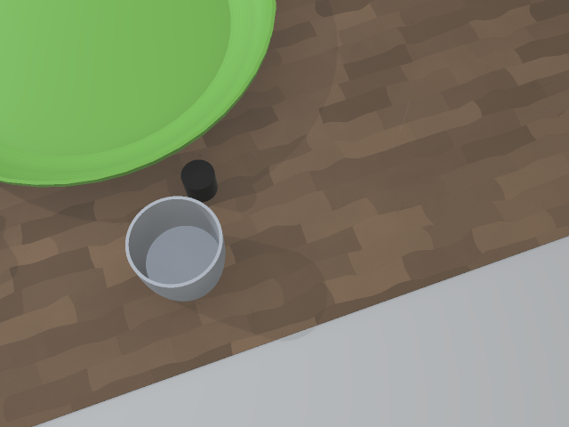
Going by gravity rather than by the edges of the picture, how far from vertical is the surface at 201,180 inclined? 90 degrees
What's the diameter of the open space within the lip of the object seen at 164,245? 44 mm
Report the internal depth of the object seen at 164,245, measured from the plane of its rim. 30 mm
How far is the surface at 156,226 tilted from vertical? 5 degrees
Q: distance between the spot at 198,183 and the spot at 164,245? 38 mm
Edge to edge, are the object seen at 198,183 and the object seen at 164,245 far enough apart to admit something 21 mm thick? nope
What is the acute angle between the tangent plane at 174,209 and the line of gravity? 2 degrees
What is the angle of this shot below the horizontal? 67 degrees
